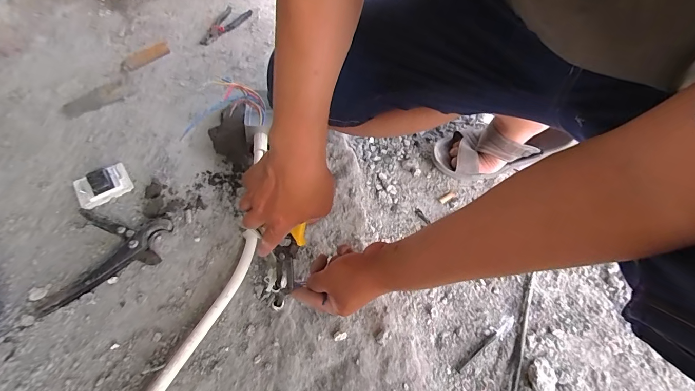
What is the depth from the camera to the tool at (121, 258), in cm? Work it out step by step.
Opposite edges: (36, 316), (172, 221)
Physical size across the line of sight ≈ 24.9 cm
Size in pixels = √((172 − 36)² + (316 − 221)²) = 166 px
Focal length ≈ 320 px
Distance = focal length × physical size ÷ size in pixels = 320 × 24.9 ÷ 166 = 48.0 cm
